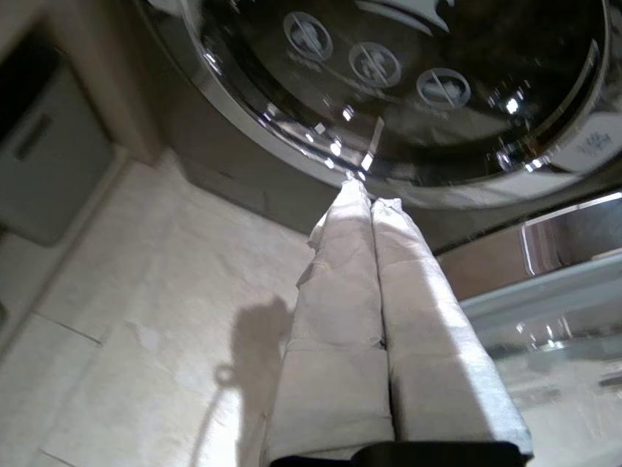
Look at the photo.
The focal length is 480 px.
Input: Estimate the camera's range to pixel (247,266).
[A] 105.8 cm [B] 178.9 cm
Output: A
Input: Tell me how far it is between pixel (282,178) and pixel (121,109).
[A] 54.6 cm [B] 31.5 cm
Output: B
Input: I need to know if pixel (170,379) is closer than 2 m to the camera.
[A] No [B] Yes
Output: B
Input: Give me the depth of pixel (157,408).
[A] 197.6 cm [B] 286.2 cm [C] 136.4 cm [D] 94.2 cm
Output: D
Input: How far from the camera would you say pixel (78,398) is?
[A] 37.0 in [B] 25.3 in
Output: A
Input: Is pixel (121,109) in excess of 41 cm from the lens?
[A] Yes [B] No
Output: A
